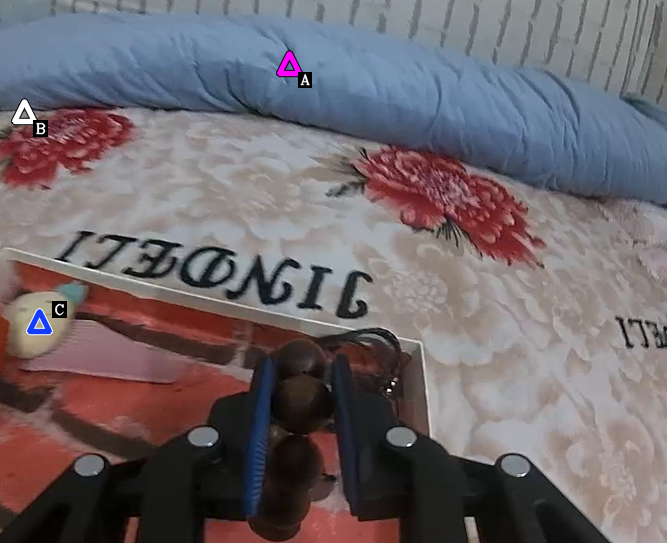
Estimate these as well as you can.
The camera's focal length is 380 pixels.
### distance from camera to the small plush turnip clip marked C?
Approx. 18.0 cm.

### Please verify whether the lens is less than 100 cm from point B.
Yes.

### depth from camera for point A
Approx. 53.4 cm.

